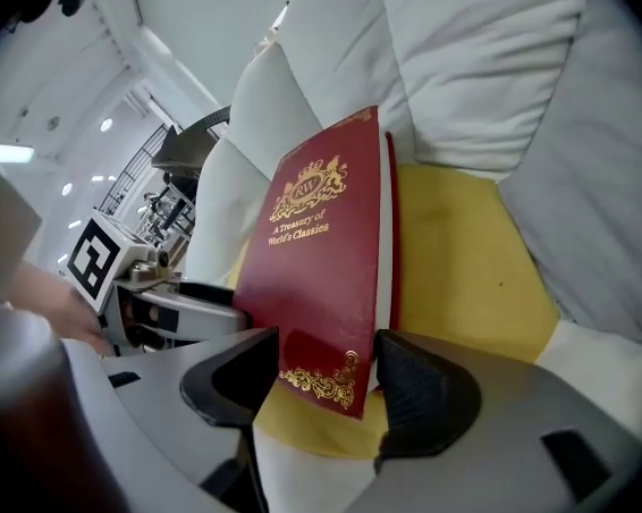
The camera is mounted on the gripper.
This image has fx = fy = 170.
* **the book depth value:** 10.7cm.
* **the spot at pixel 310,115 range from camera:** 23.3cm.
* **estimated depth of the spot at pixel 403,226:** 14.8cm.
